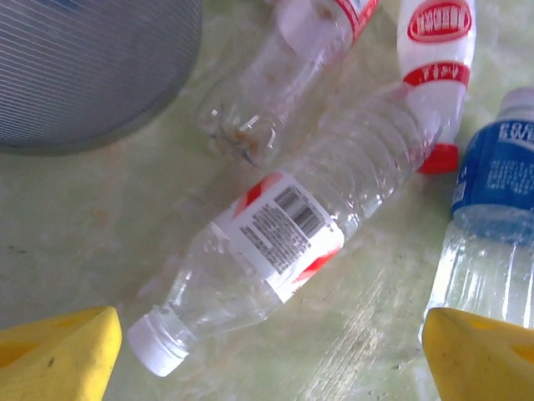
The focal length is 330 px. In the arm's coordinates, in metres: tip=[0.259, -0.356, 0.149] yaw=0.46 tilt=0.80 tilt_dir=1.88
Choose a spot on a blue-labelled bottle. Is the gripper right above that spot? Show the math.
Blue-labelled bottle: at (485, 276)
Going straight down, the gripper lands at: (248, 298)
Offset right in the picture ≈ 0.186 m
Offset up in the picture ≈ 0.018 m
Picture right, in the arm's axes = (cos(yaw), sin(yaw)) = (cos(0.46), sin(0.46)) = (0.896, 0.444)
Picture up, in the arm's axes = (-sin(yaw), cos(yaw)) = (-0.444, 0.896)
Move = offset right × picture right + offset up × picture up = 0.186 × (0.896, 0.444) + 0.018 × (-0.444, 0.896) = (0.159, 0.099) m
Goal = tip + move = (0.259, -0.356) + (0.159, 0.099) = (0.418, -0.257) m
Distance to move = √(0.159² + 0.099²) = 0.187 m
Lined up (within 0.02 m)? 0.187 ≥ 0.02, so no
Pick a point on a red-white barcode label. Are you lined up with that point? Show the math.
Red-white barcode label: at (277, 227)
Going straight down, the gripper lands at: (248, 298)
Offset right in the picture ≈ 0.013 m
Offset up in the picture ≈ 0.036 m
Picture right, in the arm's axes = (cos(yaw), sin(yaw)) = (cos(0.46), sin(0.46)) = (0.896, 0.444)
Picture up, in the arm's axes = (-sin(yaw), cos(yaw)) = (-0.444, 0.896)
Move = offset right × picture right + offset up × picture up = 0.013 × (0.896, 0.444) + 0.036 × (-0.444, 0.896) = (-0.004, 0.038) m
Goal = tip + move = (0.259, -0.356) + (-0.004, 0.038) = (0.255, -0.318) m
Distance to move = √((-0.004)² + 0.038²) = 0.038 m
Lined up (within 0.02 m)? 0.038 ≥ 0.02, so no
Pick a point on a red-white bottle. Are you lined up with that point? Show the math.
Red-white bottle: at (436, 29)
Going straight down, the gripper lands at: (248, 298)
Offset right in the picture ≈ 0.130 m
Offset up in the picture ≈ 0.186 m
Picture right, in the arm's axes = (cos(yaw), sin(yaw)) = (cos(0.46), sin(0.46)) = (0.896, 0.444)
Picture up, in the arm's axes = (-sin(yaw), cos(yaw)) = (-0.444, 0.896)
Move = offset right × picture right + offset up × picture up = 0.130 × (0.896, 0.444) + 0.186 × (-0.444, 0.896) = (0.034, 0.224) m
Goal = tip + move = (0.259, -0.356) + (0.034, 0.224) = (0.293, -0.132) m
Distance to move = √(0.034² + 0.224²) = 0.227 m
Lined up (within 0.02 m)? 0.227 ≥ 0.02, so no
